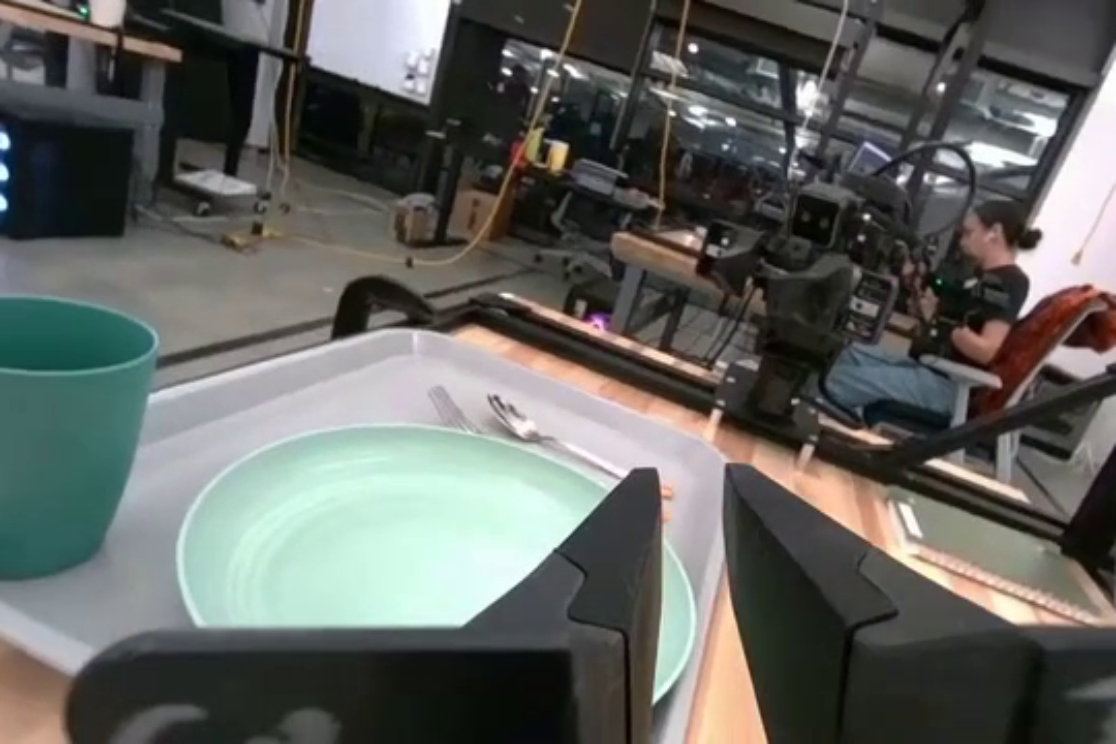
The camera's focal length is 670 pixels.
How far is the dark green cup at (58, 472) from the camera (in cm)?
29.2
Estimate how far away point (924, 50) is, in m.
4.688
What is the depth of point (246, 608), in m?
0.298
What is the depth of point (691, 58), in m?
4.686
